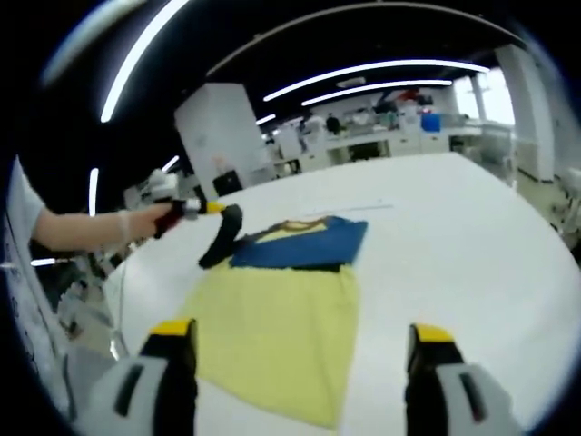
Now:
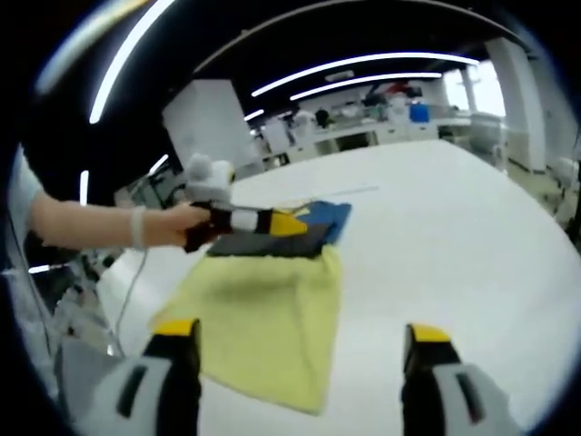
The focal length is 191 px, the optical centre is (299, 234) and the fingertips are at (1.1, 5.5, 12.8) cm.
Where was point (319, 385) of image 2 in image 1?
[334, 401]
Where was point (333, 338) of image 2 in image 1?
[351, 354]
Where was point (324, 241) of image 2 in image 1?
[342, 259]
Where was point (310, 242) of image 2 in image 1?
[327, 260]
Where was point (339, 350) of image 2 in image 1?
[355, 366]
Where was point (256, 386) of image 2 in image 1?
[269, 398]
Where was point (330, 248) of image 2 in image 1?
[348, 267]
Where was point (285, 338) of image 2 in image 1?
[301, 352]
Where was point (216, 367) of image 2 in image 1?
[225, 376]
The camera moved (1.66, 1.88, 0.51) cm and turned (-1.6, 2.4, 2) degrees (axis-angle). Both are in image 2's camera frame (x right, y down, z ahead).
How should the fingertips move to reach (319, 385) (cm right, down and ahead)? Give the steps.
In image 1: (334, 401)
Lens distortion: too large to triangulate
Estimated depth: about 13.8 cm
Right of the camera: about 1.8 cm
Down from the camera: about 14.2 cm
Offset = (right, down, depth) - fingertips = (1.8, 14.2, 13.8) - (1.1, 5.5, 12.8) = (0.7, 8.7, 1.0) cm
Would the fingertips close on that exact spot? no
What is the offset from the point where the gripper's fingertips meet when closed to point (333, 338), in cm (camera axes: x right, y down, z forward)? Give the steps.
In image 1: (351, 354)
Lens distortion: too large to triangulate
Estimated depth: about 18.1 cm
Right of the camera: about 3.6 cm
Down from the camera: about 11.1 cm
Offset = (right, down, depth) - fingertips = (3.6, 11.1, 18.1) - (1.1, 5.5, 12.8) = (2.5, 5.6, 5.3) cm
Would the fingertips close on that exact spot? no
